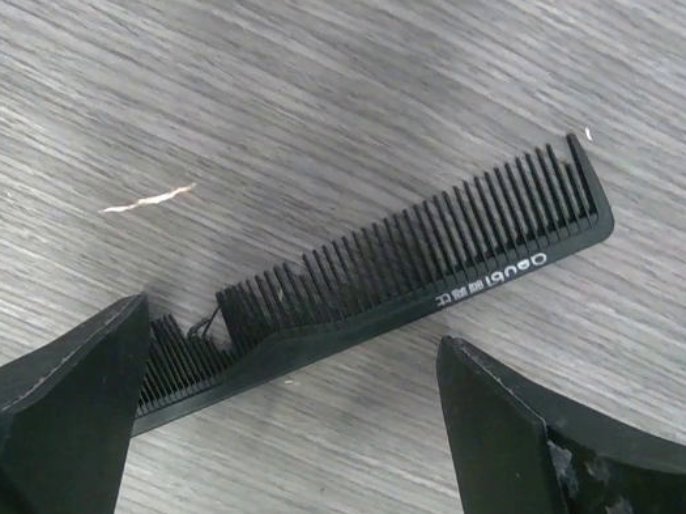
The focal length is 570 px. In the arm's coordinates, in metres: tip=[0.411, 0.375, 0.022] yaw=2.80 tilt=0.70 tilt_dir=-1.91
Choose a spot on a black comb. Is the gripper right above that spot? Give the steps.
Black comb: pixel (527, 215)
Where the gripper would land: (297, 343)
Gap right in the image ≈ 0.060 m
Gap up in the image ≈ 0.034 m
Image right, in the arm's axes = (cos(yaw), sin(yaw)) = (cos(2.80), sin(2.80)) = (-0.942, 0.335)
Image up, in the arm's axes = (-sin(yaw), cos(yaw)) = (-0.335, -0.942)
Move = gap right * image right + gap up * image up = 0.060 * (-0.942, 0.335) + 0.034 * (-0.335, -0.942) = (-0.068, -0.012) m
Target = tip + move = (0.411, 0.375) + (-0.068, -0.012) = (0.343, 0.363) m
Length of the move = sqrt((-0.068)^2 + (-0.012)^2) = 0.069 m
Lined up (within 0.02 m)? 0.069 >= 0.02, so no
